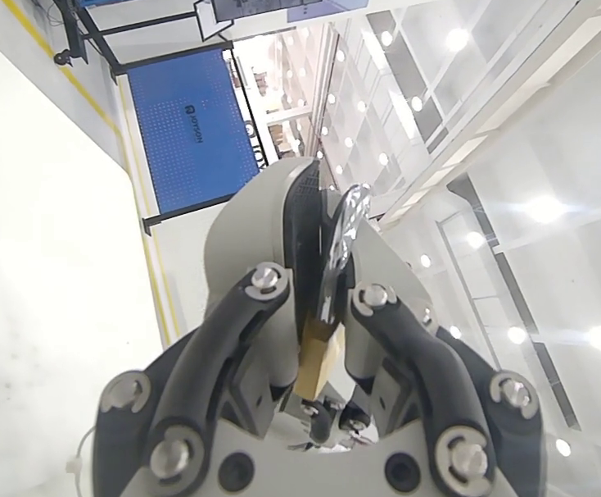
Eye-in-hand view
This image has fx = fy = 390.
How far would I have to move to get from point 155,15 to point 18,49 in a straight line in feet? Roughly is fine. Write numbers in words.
five feet
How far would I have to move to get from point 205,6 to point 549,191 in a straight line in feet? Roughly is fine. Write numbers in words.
twenty-one feet
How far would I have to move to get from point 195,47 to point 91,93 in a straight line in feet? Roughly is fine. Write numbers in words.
four feet
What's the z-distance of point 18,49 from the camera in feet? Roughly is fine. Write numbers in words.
six feet
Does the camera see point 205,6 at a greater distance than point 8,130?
yes
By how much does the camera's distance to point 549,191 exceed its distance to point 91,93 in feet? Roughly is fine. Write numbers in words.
twelve feet
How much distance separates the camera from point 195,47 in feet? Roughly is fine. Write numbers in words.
twelve feet
